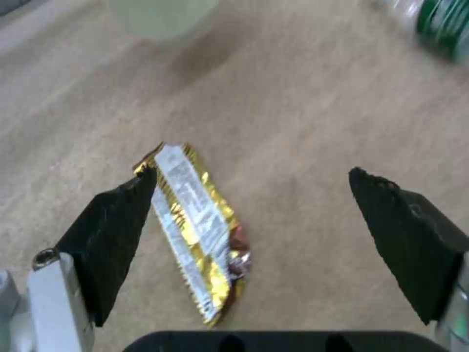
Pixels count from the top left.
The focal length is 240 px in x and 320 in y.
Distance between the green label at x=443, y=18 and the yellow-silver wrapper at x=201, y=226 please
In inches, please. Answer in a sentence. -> As the crow flies, the green label at x=443, y=18 to the yellow-silver wrapper at x=201, y=226 is 13.2 inches.
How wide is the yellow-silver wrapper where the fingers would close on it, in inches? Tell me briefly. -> The width of the yellow-silver wrapper is 2.9 inches.
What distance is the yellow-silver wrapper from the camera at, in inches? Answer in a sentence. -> From the lens, the yellow-silver wrapper is about 10.2 inches away.
